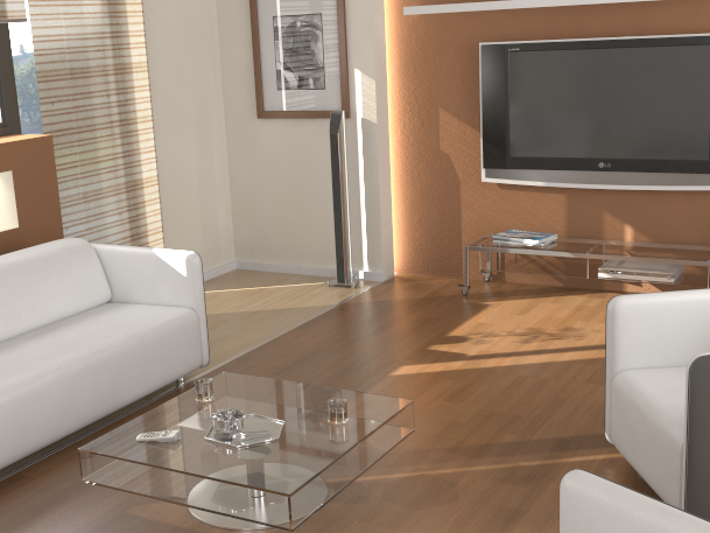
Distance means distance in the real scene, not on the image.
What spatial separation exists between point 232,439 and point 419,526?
0.73m

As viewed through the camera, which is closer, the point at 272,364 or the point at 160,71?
the point at 272,364

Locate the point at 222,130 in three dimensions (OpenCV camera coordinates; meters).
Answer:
(-0.95, -0.98, 7.38)

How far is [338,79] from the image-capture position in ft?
22.5

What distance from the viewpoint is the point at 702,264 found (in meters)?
5.84

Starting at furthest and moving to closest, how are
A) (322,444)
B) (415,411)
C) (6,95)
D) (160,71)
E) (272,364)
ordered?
(160,71)
(6,95)
(272,364)
(415,411)
(322,444)

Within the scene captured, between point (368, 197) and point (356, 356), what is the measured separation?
1.75 metres

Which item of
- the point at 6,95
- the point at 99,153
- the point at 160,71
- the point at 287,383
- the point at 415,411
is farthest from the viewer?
the point at 160,71

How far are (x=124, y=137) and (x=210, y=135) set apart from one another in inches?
36.6

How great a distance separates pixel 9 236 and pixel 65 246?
1.70 ft

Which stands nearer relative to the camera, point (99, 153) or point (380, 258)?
point (99, 153)

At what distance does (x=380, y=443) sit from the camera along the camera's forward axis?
12.4 feet

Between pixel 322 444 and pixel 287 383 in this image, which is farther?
pixel 287 383

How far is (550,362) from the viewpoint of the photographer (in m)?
5.28

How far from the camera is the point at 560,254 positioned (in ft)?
20.4

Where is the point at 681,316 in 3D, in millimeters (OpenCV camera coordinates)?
(1242, 191, 3991)

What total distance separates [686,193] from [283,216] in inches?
107

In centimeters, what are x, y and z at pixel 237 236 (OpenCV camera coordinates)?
(-87, -22, 758)

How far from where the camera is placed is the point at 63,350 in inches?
179

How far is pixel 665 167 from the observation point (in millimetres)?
6152

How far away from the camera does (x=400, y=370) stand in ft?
17.2

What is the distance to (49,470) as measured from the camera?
4216 mm

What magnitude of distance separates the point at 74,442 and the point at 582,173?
3523 mm
